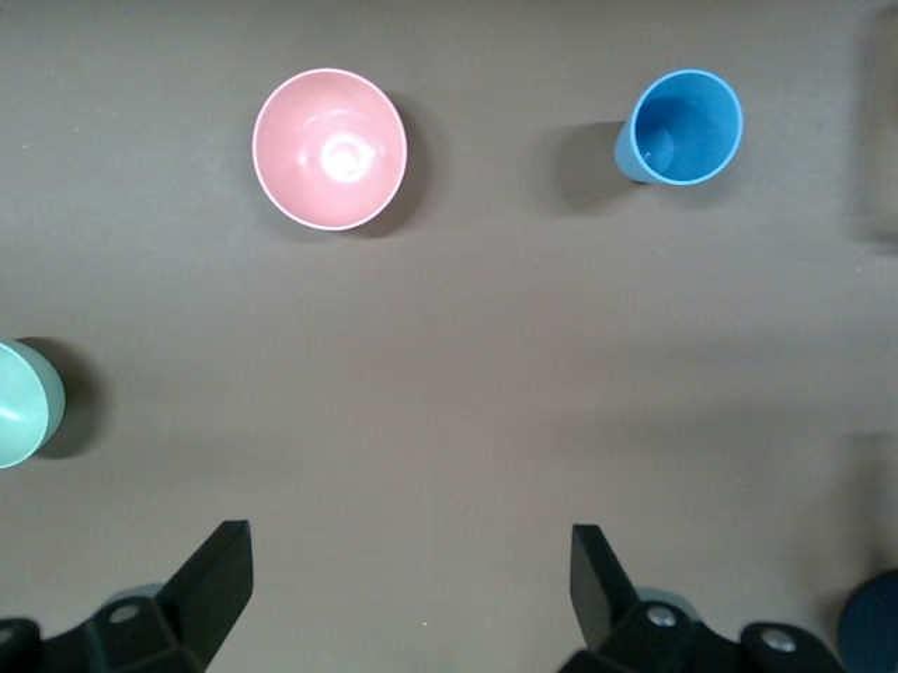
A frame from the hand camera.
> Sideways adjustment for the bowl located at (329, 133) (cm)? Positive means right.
-10.3
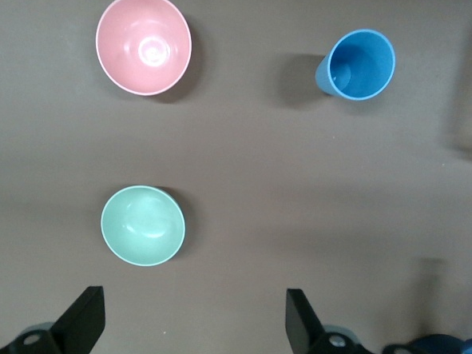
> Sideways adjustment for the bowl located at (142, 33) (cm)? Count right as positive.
-10.2
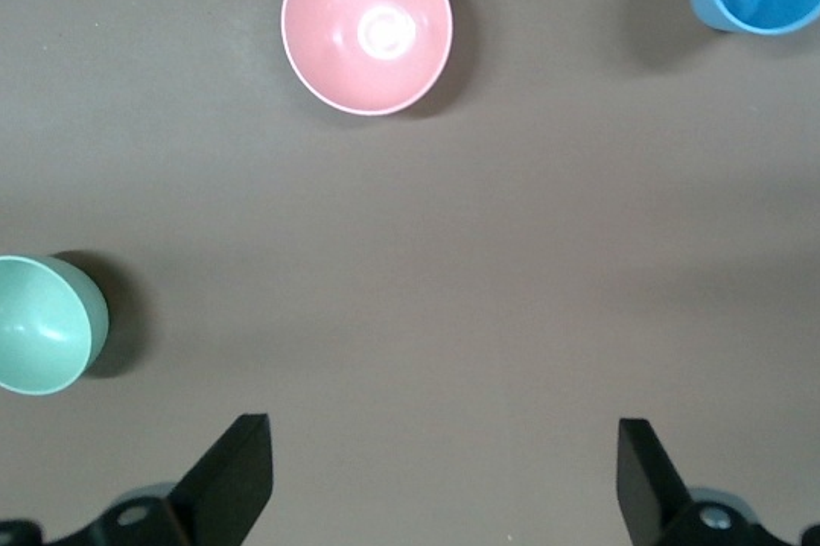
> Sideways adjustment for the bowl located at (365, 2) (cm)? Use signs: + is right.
-9.0
